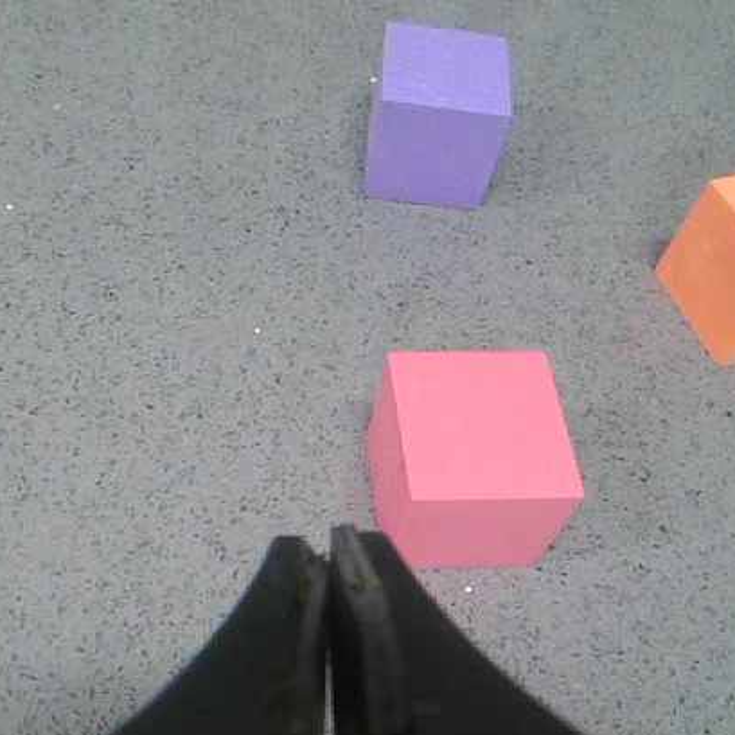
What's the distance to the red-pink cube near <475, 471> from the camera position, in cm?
29.5 cm

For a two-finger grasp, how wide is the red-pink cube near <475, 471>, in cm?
7.9 cm

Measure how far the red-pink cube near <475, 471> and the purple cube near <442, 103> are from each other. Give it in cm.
19.1 cm

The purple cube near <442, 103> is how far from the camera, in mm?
403 mm

